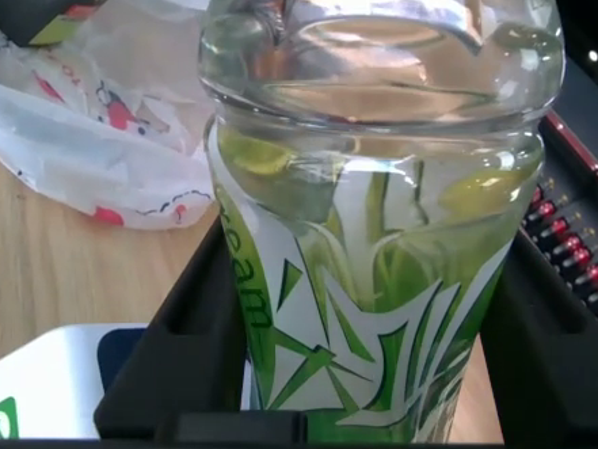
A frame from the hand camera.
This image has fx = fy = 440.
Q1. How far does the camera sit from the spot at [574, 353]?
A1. 7.3 cm

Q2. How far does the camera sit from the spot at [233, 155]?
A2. 7.7 cm

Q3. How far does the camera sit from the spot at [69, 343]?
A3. 14.8 cm

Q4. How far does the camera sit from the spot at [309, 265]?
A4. 7.7 cm

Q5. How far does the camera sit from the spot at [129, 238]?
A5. 30.3 cm

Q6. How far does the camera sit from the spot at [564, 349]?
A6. 7.4 cm

